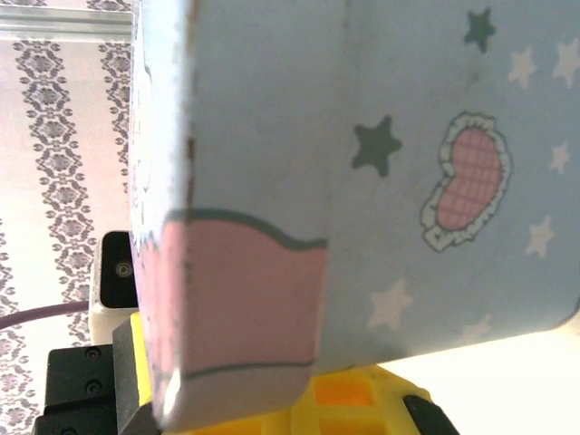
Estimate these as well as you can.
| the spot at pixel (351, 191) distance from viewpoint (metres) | 0.05 |
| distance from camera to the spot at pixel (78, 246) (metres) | 0.64 |
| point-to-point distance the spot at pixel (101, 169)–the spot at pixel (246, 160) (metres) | 0.71 |
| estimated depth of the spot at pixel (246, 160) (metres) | 0.04 |
